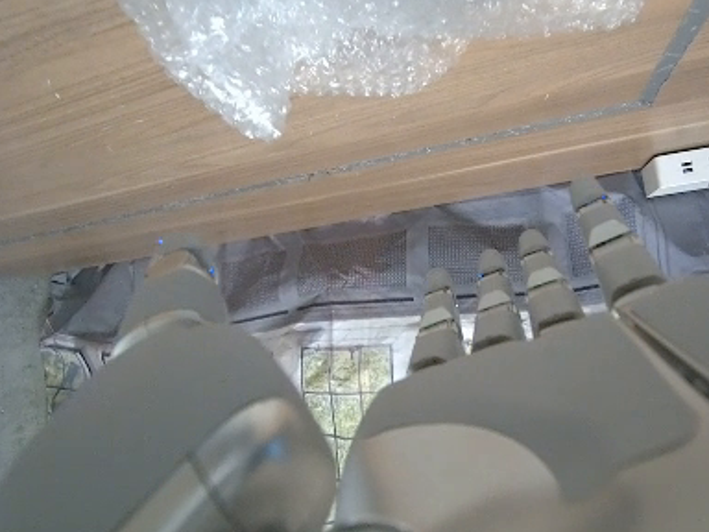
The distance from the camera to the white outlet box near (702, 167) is 0.482 m.
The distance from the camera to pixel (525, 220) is 0.645 m.
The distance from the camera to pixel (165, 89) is 0.320 m.
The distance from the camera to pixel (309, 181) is 0.534 m.
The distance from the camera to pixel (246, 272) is 0.853 m.
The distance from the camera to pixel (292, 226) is 0.783 m.
